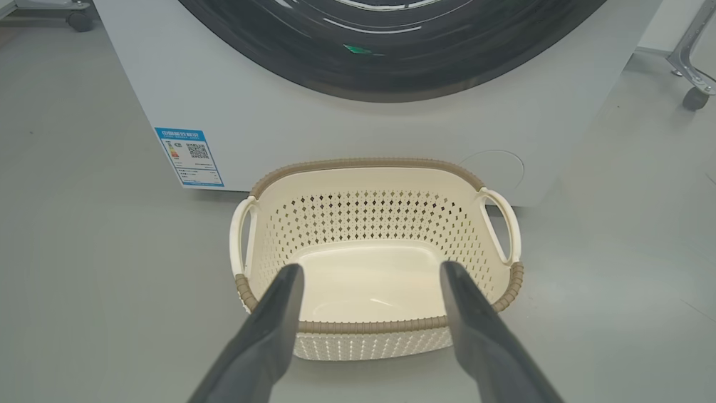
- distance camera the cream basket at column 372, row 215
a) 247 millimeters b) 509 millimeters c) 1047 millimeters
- b)
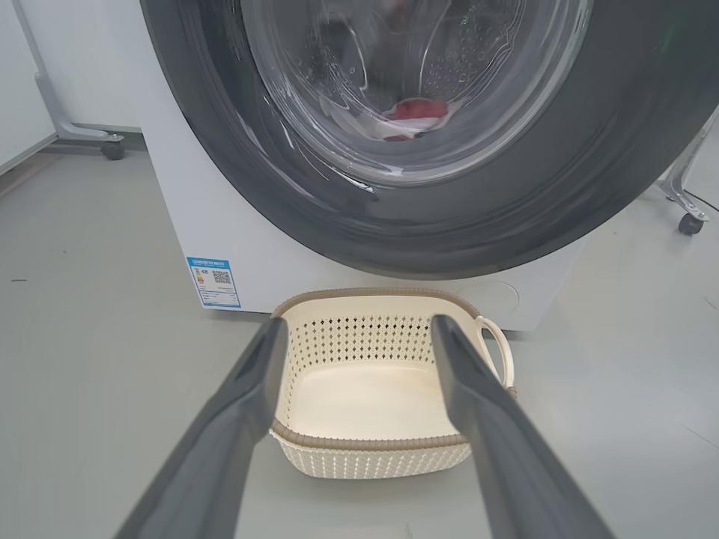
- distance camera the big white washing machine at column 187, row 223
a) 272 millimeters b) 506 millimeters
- b)
